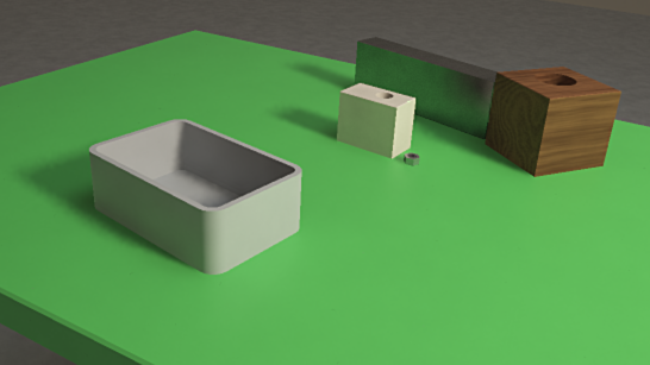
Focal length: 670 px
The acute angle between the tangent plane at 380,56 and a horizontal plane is 90 deg.
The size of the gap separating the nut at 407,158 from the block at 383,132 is 1.0 centimeters.
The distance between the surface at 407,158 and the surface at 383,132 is 3.3 centimeters.
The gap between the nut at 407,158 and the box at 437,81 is 9.4 centimeters.
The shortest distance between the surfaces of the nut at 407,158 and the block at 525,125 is 8.6 centimeters.
